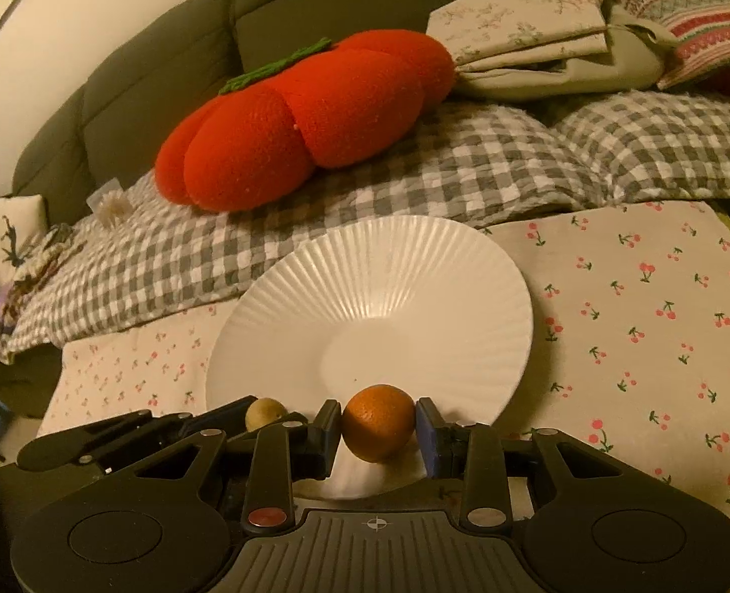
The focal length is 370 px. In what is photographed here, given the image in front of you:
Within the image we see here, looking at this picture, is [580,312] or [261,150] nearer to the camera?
[580,312]

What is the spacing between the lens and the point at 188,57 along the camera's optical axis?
0.692 m

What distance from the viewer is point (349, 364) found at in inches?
9.92

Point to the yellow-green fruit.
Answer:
(266, 411)

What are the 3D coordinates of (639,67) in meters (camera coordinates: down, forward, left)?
(-0.271, 0.281, -0.308)

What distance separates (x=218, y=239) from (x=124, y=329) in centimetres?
19.5

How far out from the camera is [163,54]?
69.7 cm

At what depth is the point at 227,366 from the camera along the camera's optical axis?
0.247 metres

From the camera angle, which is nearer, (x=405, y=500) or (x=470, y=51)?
(x=405, y=500)

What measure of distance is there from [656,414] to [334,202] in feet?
0.990

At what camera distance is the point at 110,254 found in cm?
43.2

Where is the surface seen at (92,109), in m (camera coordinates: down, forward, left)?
(-0.570, 0.791, 0.816)

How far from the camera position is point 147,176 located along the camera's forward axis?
2.447 feet

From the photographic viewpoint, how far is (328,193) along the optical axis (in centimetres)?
34.4

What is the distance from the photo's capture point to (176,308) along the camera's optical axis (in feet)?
1.222

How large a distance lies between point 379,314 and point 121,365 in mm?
319

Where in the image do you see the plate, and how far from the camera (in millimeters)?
(377, 271), 282 millimeters

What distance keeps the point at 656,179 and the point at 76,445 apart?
43.6 centimetres

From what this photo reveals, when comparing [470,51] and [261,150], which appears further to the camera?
[470,51]
